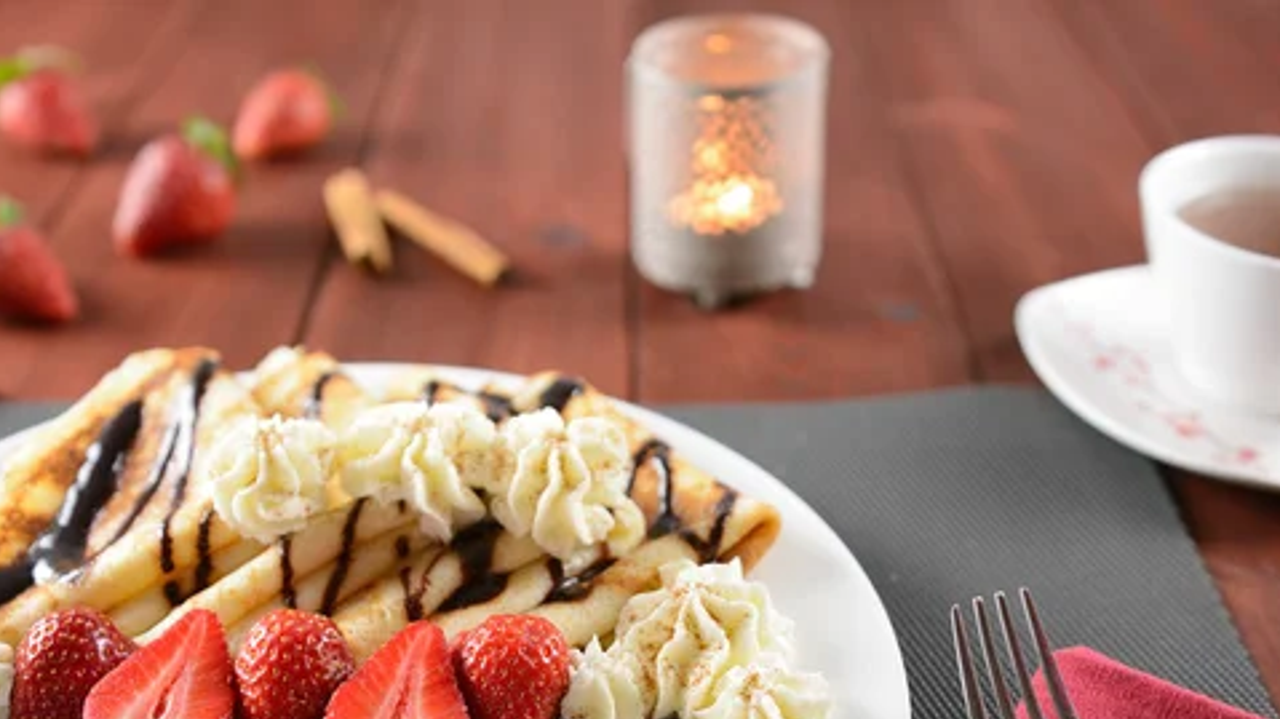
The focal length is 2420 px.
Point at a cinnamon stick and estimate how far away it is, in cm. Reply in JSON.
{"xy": [444, 239], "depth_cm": 68.0}
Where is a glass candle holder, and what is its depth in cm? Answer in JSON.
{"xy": [728, 153], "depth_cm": 64.6}
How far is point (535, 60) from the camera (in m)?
0.822
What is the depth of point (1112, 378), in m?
0.602
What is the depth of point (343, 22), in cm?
85.3
